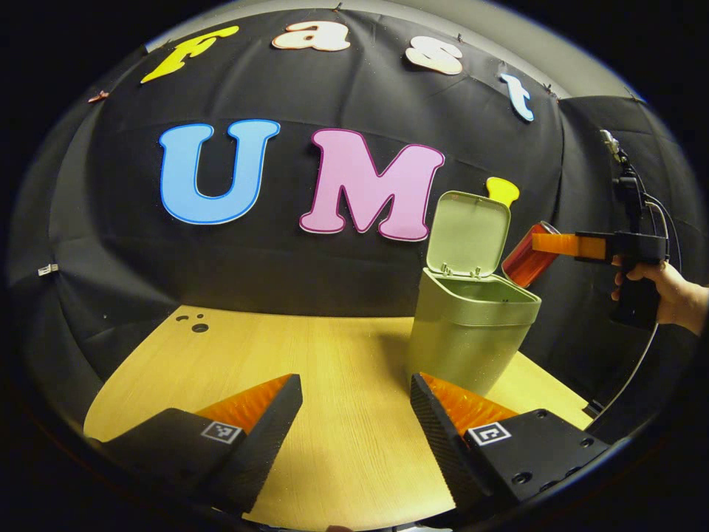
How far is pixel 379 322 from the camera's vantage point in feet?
2.461

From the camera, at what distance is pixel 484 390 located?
1.244 ft

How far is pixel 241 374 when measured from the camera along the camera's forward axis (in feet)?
1.395

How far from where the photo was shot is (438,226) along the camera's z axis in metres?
0.462

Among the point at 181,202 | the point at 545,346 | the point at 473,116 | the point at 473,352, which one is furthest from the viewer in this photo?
the point at 545,346

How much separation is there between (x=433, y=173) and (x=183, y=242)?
70.8 centimetres

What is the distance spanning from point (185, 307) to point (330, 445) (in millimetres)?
660

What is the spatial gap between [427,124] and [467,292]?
51.0cm

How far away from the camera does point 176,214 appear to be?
0.467m

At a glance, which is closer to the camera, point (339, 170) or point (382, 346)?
point (339, 170)

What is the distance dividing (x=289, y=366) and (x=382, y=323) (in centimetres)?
35.9

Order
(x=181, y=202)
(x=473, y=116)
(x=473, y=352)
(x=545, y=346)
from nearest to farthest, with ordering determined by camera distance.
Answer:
(x=473, y=352) < (x=181, y=202) < (x=473, y=116) < (x=545, y=346)

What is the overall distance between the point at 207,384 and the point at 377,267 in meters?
0.546

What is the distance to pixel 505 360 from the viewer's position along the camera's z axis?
352 millimetres

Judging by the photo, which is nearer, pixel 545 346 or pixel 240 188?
pixel 240 188

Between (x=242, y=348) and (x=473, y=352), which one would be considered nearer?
(x=473, y=352)

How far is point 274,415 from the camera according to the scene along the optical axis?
0.088 metres

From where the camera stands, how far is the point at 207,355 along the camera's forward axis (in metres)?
0.460

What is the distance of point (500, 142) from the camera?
0.561 m

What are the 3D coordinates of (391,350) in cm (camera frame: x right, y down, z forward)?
(10.0, 25.9, 59.7)

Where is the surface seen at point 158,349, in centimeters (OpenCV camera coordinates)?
(-51.3, 24.1, 42.0)

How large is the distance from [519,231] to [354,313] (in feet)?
2.285

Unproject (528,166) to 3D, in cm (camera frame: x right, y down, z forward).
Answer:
(63.3, -41.8, 61.4)
